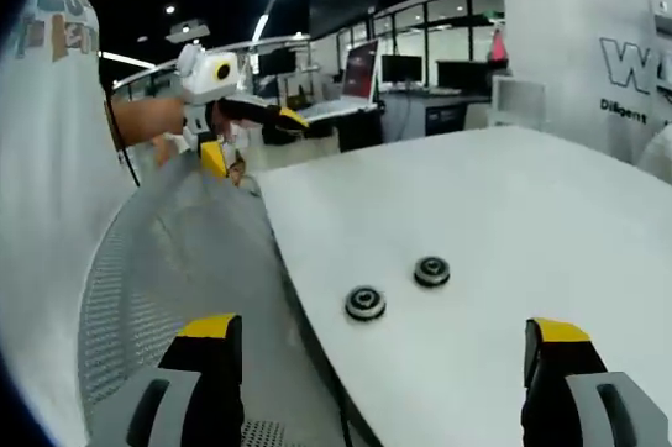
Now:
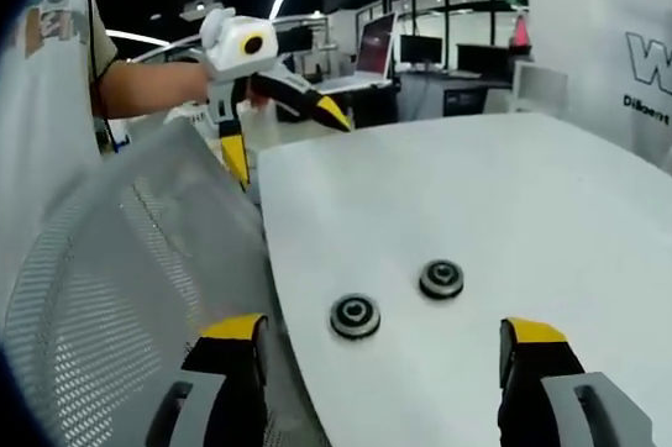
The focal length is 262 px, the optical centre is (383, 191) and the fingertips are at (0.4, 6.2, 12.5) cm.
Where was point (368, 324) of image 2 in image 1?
[376, 307]
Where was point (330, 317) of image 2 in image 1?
[345, 305]
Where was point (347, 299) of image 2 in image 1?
[358, 290]
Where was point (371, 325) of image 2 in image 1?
[378, 309]
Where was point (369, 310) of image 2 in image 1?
[377, 297]
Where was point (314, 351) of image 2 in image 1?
[334, 334]
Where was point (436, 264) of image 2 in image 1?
[427, 260]
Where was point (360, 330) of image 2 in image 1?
[370, 312]
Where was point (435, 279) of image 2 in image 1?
[426, 271]
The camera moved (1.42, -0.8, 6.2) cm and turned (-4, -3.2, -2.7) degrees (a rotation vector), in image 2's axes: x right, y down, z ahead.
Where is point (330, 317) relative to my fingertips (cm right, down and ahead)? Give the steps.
In image 1: (345, 305)
Lens distortion: too large to triangulate
Depth ≈ 20.1 cm
Right of the camera ≈ -4.5 cm
Down from the camera ≈ 10.8 cm
Offset = (right, down, depth) - fingertips = (-4.5, 10.8, 20.1) - (0.4, 6.2, 12.5) = (-4.9, 4.6, 7.6) cm
Between the fingers? no
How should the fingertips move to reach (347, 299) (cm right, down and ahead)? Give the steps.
In image 1: (358, 290)
Lens distortion: small
With the camera's turn undone = (358, 290) rotated by (4, 3.2, 2.7) degrees = (369, 268)
Parallax in y = 268 - 299 = -31 px
Pixels from centre = 268 - 191 = 77 px
Depth = (focal length · move down - pixels from centre · move ahead) / parallax = (262 · (-0.8) - 77 · 6.2) / (-31) = (-209.6 - 477.4) / (-31) = -687 / (-31) = 22.2 cm
Right of the camera ≈ -3.3 cm
Down from the camera ≈ 9.8 cm
Offset = (right, down, depth) - fingertips = (-3.3, 9.8, 22.2) - (0.4, 6.2, 12.5) = (-3.7, 3.6, 9.7) cm
Between the fingers? no
